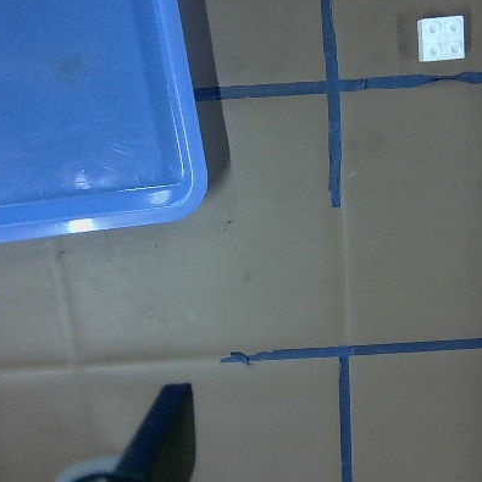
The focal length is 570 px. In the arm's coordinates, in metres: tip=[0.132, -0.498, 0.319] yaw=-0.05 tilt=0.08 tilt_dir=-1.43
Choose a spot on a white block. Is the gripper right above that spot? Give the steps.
White block: pixel (442, 33)
Going straight down, the gripper lands at: (329, 185)
Error right in the picture ≈ 0.087 m
Error up in the picture ≈ 0.120 m
Picture right, in the arm's axes = (cos(yaw), sin(yaw)) = (cos(-0.05), sin(-0.05)) = (0.999, -0.050)
Picture up, in the arm's axes = (-sin(yaw), cos(yaw)) = (0.050, 0.999)
Move = error right × picture right + error up × picture up = 0.087 × (0.999, -0.050) + 0.120 × (0.050, 0.999) = (0.093, 0.116) m
New position = tip + move = (0.132, -0.498) + (0.093, 0.116) = (0.225, -0.382) m
Distance to move = √(0.093² + 0.116²) = 0.149 m
Lined up (within 0.02 m)? 0.149 ≥ 0.02, so no
